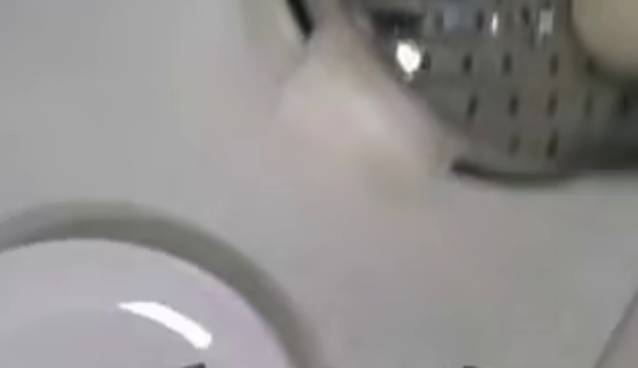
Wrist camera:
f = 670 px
From where the camera stands, is point (438, 21) or point (561, 203) closer?
Answer:
point (438, 21)
What's the depth of point (203, 176) in this frame? I need it in cm.
Answer:
48.0
From the camera's point of view, which is nearer: point (549, 309) or point (547, 148)?
Answer:
point (547, 148)
In this picture, how far from the camera is point (412, 262)? I need it in cm.
Answer:
52.2
Report the point-to-point distance between point (561, 203) and point (465, 50). I need it in cm.
Answer:
23.2
